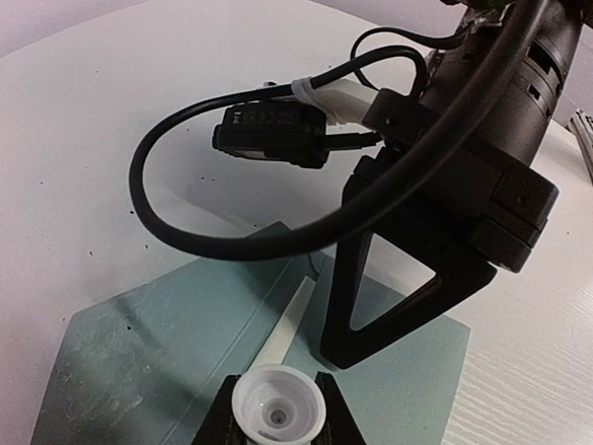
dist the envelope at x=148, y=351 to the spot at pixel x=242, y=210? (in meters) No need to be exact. Roughly 0.10 meters
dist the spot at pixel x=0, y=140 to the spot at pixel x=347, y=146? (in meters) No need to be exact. Roughly 0.26 meters
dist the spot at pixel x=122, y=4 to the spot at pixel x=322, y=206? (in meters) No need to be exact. Roughly 0.49 meters
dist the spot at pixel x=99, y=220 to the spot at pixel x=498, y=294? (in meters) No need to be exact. Roughly 0.25 meters
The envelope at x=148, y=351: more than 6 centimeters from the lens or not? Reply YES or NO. YES
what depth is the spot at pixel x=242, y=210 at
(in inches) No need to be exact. Roughly 8 inches
